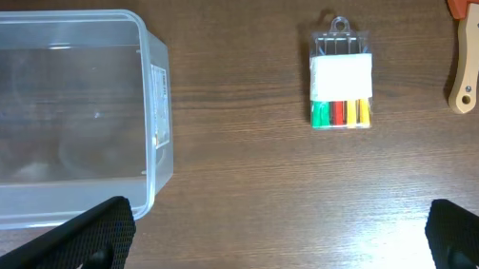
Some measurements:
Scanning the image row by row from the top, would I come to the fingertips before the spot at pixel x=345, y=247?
Yes.

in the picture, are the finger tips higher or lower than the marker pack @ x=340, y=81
Lower.

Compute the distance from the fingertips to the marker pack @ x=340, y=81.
Approx. 262 millimetres.

